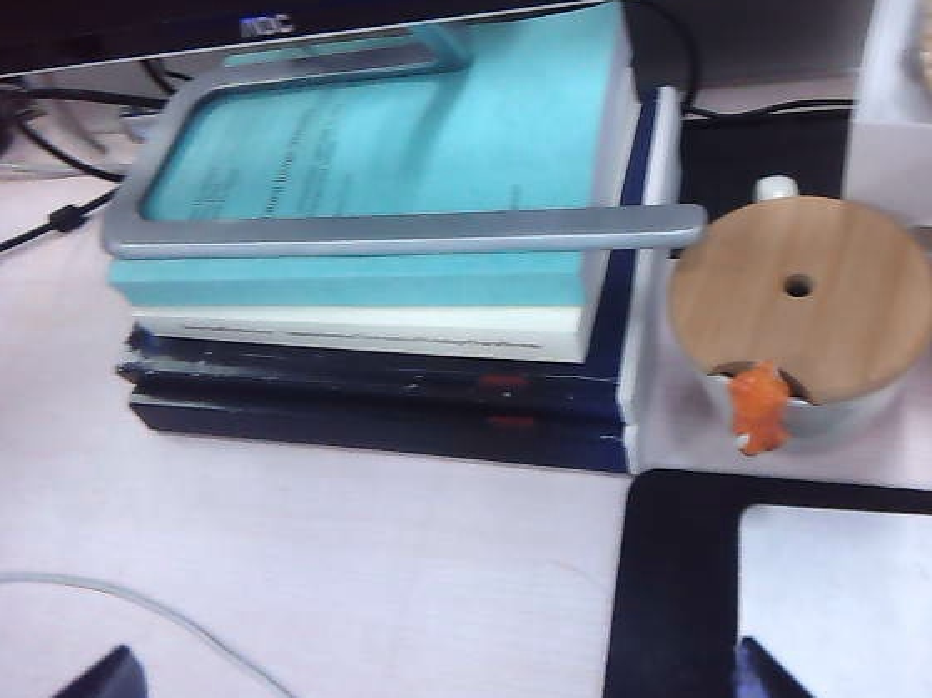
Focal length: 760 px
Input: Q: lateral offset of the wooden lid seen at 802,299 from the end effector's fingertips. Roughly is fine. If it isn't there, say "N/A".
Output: 12 cm right
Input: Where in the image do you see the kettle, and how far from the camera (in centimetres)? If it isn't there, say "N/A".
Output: N/A
